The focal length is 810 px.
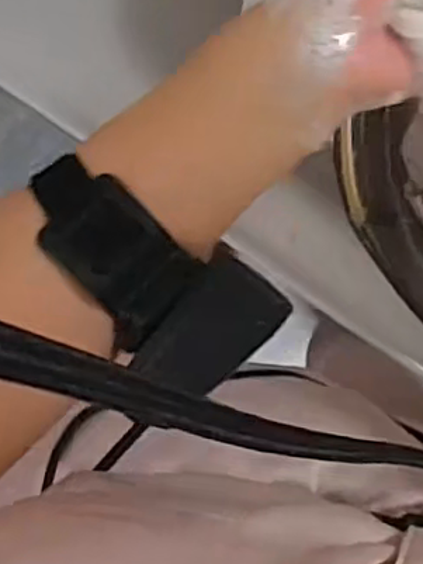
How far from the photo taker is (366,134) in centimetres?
43.2

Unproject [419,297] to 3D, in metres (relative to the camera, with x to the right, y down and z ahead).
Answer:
(0.124, 0.009, 0.475)

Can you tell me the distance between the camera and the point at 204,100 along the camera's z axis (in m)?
0.30

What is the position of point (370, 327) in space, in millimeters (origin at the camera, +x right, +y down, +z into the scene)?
(105, 29, 531)

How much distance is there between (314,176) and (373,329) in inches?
4.28

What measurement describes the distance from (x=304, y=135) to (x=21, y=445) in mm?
160

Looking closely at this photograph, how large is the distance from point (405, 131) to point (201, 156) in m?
0.27

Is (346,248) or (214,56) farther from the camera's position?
(346,248)

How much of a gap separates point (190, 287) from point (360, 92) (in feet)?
0.36

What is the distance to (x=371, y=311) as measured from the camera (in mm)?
531

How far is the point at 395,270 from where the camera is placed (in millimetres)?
467

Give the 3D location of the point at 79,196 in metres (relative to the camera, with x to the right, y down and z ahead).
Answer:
(-0.048, -0.031, 0.293)

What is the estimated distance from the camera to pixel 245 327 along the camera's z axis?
0.30 metres

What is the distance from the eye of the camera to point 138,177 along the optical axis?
0.29m

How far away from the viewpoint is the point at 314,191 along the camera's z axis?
1.682ft

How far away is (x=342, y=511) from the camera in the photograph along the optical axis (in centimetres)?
33.9

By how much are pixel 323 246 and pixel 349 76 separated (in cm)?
21.4

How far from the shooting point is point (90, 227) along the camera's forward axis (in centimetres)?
29.3
